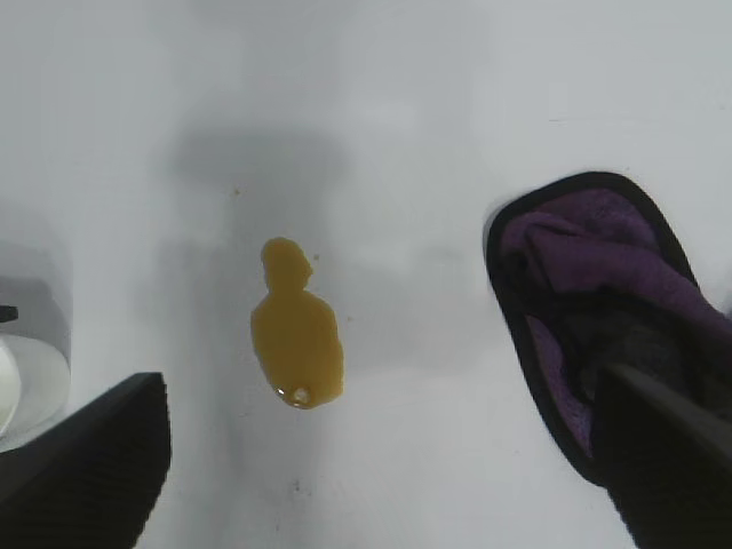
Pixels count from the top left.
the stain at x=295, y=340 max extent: 8.7 centimeters
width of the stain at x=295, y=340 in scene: 4.4 centimeters
